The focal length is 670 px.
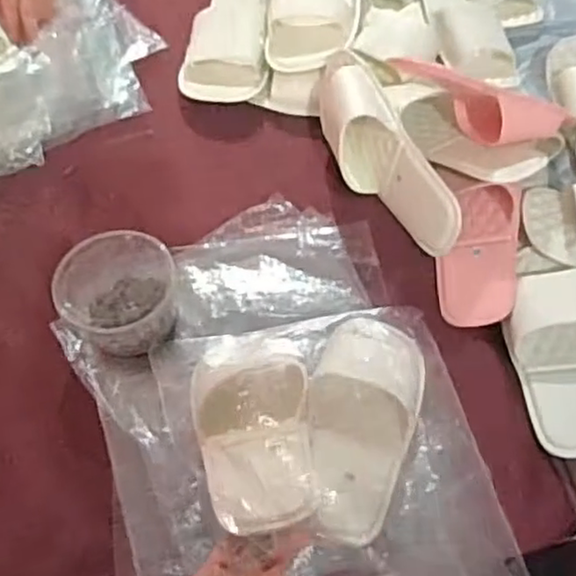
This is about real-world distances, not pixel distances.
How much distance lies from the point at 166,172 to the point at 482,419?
0.454m

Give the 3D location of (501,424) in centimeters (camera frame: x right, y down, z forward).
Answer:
(20.7, 13.2, 63.1)

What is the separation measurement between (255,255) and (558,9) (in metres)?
0.552

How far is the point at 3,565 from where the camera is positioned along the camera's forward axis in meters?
0.598

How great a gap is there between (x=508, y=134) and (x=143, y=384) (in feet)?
1.469

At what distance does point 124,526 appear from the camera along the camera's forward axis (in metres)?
0.589

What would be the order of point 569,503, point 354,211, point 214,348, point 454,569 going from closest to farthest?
point 454,569 → point 569,503 → point 214,348 → point 354,211

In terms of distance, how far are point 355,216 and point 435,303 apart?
0.475 feet

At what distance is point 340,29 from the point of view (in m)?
0.851

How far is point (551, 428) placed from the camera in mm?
613

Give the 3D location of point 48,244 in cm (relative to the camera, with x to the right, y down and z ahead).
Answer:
(-26.5, -4.7, 76.8)

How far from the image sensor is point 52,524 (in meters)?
0.618

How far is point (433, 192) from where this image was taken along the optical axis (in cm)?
68.8

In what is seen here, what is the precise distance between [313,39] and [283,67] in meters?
0.049

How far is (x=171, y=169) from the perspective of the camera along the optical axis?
2.643 ft

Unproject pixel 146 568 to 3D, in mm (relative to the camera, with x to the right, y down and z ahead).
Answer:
(-121, 239, 563)

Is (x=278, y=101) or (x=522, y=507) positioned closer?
(x=522, y=507)

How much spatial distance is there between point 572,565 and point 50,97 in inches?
41.31

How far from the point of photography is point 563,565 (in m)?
1.077

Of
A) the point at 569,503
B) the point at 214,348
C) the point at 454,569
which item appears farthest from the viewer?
the point at 214,348

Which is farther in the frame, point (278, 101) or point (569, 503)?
point (278, 101)

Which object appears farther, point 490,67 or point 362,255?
point 490,67

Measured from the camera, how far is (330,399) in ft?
1.902
